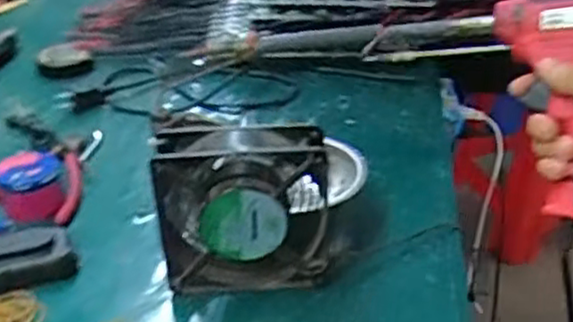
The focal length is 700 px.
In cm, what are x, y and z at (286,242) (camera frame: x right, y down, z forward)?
(0.0, 5.9, 50.7)

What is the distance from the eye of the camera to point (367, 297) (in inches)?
20.39

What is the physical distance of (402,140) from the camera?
0.70m

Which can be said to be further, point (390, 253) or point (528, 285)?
point (528, 285)

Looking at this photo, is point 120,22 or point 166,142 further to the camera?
point 120,22

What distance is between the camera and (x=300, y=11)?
0.84 m

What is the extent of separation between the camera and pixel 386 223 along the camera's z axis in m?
0.58

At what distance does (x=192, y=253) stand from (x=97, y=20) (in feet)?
1.65

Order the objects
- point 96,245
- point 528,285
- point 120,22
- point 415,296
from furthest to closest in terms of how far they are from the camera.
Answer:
1. point 528,285
2. point 120,22
3. point 96,245
4. point 415,296

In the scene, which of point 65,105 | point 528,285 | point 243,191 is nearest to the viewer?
point 243,191

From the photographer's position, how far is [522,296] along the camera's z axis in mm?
1626

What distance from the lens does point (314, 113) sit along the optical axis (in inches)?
29.87

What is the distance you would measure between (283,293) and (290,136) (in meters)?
0.12

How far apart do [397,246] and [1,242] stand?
0.31 m

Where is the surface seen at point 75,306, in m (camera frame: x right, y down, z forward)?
(-0.153, 0.106, 0.511)

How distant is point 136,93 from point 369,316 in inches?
15.98

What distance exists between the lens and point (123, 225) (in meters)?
0.60

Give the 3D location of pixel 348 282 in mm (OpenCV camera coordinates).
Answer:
(47, 92, 526)

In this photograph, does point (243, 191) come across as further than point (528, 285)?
No

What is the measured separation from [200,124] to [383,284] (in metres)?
0.30

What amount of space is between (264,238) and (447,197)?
0.643ft

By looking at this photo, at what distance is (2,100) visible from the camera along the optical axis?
78.6cm

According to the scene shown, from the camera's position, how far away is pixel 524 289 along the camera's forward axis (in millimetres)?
1619
